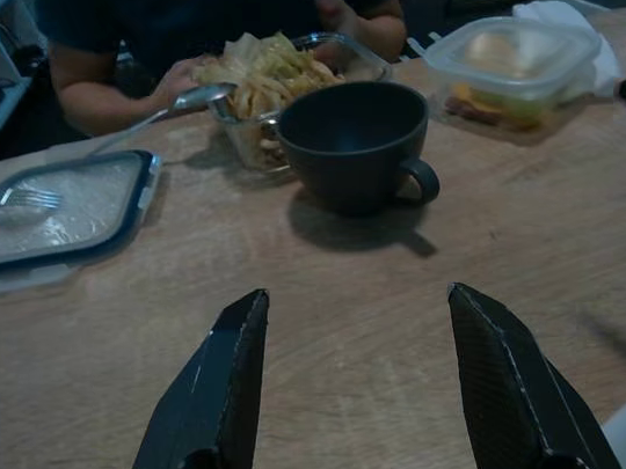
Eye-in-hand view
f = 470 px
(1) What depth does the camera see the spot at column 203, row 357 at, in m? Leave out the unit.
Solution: 0.078
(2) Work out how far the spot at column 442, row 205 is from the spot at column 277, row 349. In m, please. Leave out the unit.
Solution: 0.152
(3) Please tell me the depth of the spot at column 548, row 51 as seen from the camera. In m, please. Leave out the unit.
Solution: 0.383
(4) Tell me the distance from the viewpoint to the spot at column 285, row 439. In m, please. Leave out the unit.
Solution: 0.211
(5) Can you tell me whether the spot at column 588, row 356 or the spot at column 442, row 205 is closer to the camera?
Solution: spot at column 588, row 356
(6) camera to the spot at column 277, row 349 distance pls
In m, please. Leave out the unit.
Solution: 0.250
